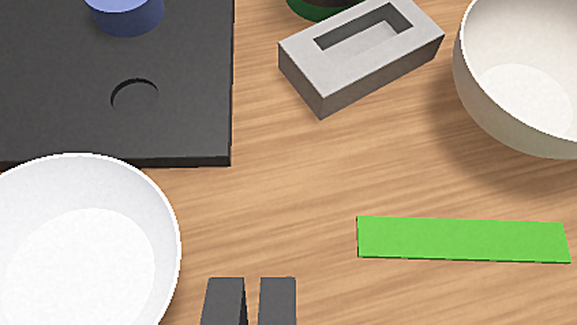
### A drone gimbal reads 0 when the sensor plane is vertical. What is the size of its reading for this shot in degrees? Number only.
62

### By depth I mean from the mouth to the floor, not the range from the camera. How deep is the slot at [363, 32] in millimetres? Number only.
16

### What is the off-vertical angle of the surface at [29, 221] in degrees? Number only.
36

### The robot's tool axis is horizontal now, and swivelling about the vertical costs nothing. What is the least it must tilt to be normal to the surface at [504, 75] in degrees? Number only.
90

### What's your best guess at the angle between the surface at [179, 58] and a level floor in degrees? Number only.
0

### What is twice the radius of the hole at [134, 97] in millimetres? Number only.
30

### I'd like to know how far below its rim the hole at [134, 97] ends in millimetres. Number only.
4

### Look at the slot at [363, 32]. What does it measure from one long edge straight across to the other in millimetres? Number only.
26

